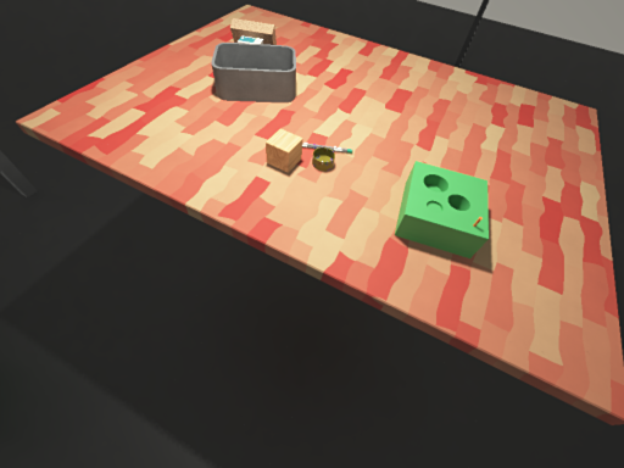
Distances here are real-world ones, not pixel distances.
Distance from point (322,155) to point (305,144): 44 mm
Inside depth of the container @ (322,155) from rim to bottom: 18 mm
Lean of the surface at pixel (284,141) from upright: 89 deg
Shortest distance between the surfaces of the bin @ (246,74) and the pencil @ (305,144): 156 mm
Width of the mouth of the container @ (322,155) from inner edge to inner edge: 42 mm
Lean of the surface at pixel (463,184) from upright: 90 deg
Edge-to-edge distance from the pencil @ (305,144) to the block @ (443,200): 125 mm
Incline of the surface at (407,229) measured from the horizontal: 90 deg
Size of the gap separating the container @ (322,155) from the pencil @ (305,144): 17 mm
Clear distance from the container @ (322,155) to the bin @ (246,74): 198 mm
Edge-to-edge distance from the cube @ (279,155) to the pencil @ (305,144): 27 mm
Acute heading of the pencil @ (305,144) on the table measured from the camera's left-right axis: 6 deg
